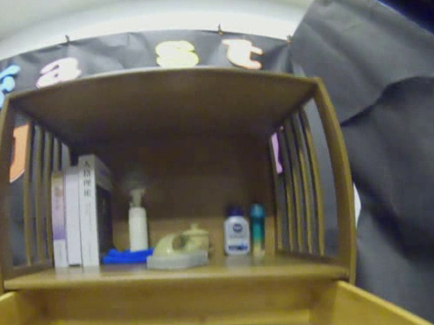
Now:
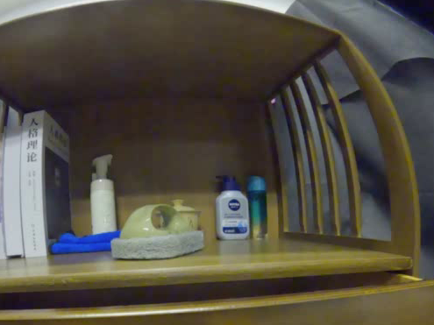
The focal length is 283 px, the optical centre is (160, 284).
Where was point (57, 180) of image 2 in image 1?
[103, 208]
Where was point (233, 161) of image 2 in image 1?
[239, 190]
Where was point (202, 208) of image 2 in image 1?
[213, 230]
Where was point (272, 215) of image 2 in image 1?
[269, 236]
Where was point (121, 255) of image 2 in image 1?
[152, 266]
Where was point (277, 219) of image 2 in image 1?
[273, 238]
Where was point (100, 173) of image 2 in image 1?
[135, 203]
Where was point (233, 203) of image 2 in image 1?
[237, 227]
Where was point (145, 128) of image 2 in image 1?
[170, 165]
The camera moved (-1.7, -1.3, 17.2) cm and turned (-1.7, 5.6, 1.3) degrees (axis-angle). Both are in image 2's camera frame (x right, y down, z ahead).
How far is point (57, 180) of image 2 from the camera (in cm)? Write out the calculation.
In image 1: (103, 208)
Lens distortion: too large to triangulate
Depth by eye ≈ 44.2 cm
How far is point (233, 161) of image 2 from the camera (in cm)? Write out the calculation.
In image 1: (239, 190)
Lens distortion: too large to triangulate
Depth by eye ≈ 51.0 cm
